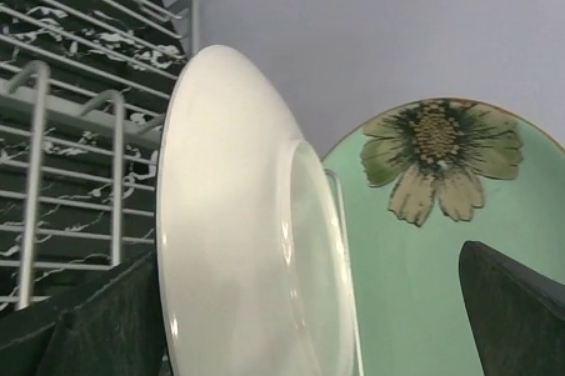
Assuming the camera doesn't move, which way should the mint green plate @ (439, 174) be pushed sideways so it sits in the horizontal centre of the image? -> Left
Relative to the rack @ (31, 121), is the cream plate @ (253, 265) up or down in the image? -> Down
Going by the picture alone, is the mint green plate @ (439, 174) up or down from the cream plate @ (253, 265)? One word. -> Up
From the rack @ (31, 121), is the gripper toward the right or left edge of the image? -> Right
